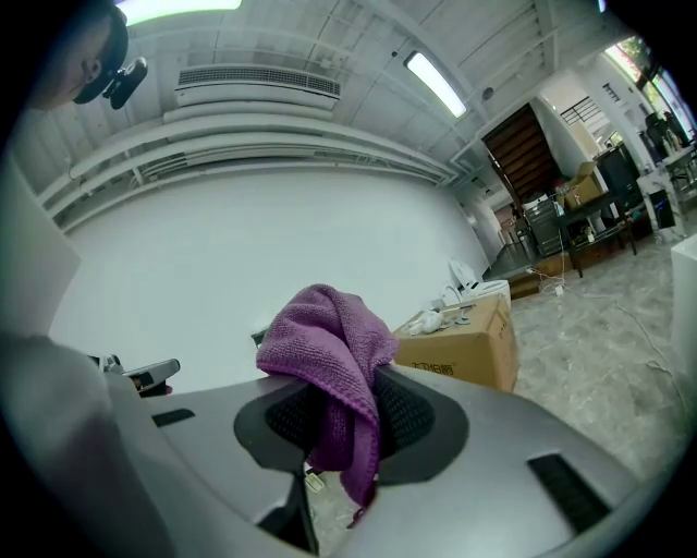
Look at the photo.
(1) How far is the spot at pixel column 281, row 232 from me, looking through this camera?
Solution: Around 122.9 cm.
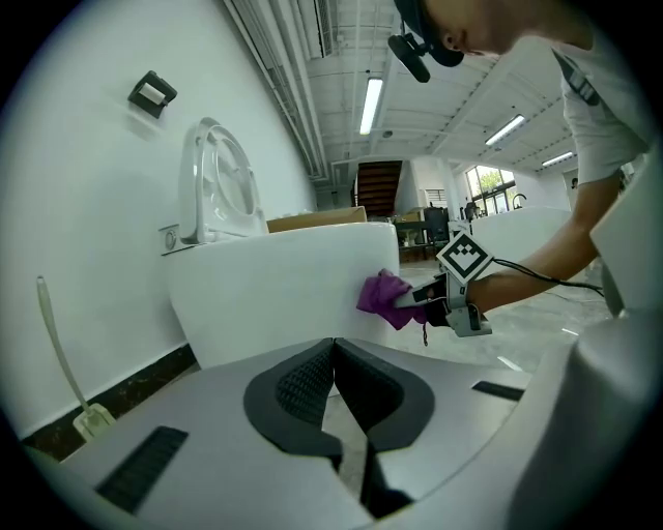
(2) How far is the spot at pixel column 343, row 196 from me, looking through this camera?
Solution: Around 496.2 cm.
